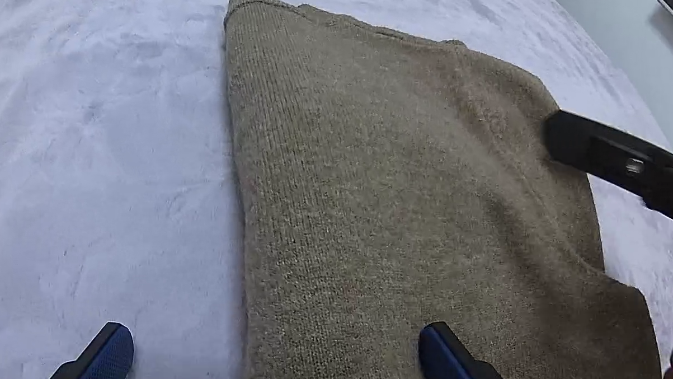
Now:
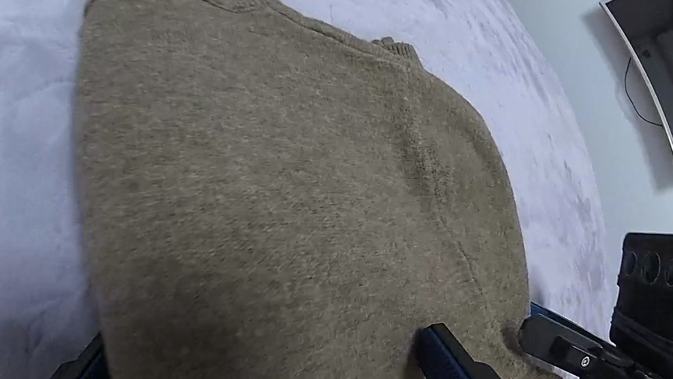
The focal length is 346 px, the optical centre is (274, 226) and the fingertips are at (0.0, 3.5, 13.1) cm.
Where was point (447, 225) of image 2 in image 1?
[505, 153]
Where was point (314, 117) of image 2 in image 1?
[389, 85]
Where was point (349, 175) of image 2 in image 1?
[419, 117]
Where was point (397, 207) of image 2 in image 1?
[460, 138]
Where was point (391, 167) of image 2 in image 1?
[449, 116]
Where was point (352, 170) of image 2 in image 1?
[419, 118]
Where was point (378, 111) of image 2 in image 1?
[435, 81]
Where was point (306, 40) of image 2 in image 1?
[375, 40]
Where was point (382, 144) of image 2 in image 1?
[440, 102]
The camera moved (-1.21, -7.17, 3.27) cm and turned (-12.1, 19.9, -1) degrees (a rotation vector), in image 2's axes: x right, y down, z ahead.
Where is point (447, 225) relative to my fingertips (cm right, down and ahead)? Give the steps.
Match in image 1: (505, 153)
Lens distortion: too large to triangulate
Estimated depth: about 13.7 cm
Right of the camera: about 7.5 cm
Down from the camera: about 0.0 cm
Offset = (right, down, depth) - fingertips = (7.5, 0.0, 13.7) - (0.0, 3.5, 13.1) = (7.5, -3.5, 0.6) cm
Between the fingers? no
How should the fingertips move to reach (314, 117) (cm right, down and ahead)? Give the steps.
Match in image 1: (389, 85)
Lens distortion: too large to triangulate
Estimated depth: about 12.9 cm
Right of the camera = (x - centre x) * depth / focal length = (314 - 274) * 12.9 / 346 = 1.5 cm
Down from the camera = (y - centre y) * depth / focal length = (117 - 226) * 12.9 / 346 = -4.1 cm
Offset = (right, down, depth) - fingertips = (1.5, -4.1, 12.9) - (0.0, 3.5, 13.1) = (1.5, -7.6, -0.2) cm
Between the fingers? no
